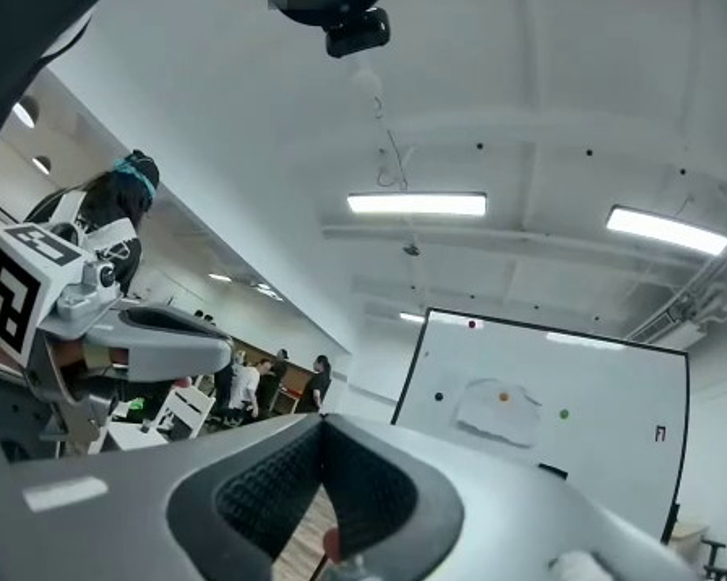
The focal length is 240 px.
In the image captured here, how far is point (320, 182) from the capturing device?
339.5 centimetres

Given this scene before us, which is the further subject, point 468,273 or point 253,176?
point 468,273

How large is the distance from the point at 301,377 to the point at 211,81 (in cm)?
564.3

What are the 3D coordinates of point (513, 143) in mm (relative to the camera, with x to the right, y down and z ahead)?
(1559, -1466, 2144)

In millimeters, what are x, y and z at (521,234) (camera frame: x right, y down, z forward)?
(1985, -691, 2842)

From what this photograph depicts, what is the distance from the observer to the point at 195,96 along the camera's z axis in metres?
2.007

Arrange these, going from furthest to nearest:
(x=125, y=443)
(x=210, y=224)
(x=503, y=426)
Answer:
(x=210, y=224) → (x=125, y=443) → (x=503, y=426)

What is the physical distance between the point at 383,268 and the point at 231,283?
3.892 metres

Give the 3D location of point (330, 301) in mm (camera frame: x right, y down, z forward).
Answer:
(-654, 210, 4815)

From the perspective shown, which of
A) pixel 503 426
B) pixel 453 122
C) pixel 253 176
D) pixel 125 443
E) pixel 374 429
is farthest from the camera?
pixel 253 176

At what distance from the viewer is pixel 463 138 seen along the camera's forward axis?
228.8cm

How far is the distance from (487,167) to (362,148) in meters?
1.442

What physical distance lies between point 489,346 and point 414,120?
2.376 metres

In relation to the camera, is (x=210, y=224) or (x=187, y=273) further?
(x=187, y=273)

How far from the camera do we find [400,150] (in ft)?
8.635

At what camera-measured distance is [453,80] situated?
182.6 centimetres

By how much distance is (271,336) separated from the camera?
538.0 cm

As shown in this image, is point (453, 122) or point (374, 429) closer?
point (374, 429)

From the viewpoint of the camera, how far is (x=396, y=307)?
549.8 cm

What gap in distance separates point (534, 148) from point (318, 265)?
11.579ft

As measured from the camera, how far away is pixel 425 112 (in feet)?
7.148

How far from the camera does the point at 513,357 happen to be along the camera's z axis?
925mm

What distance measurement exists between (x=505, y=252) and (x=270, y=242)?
10.775ft
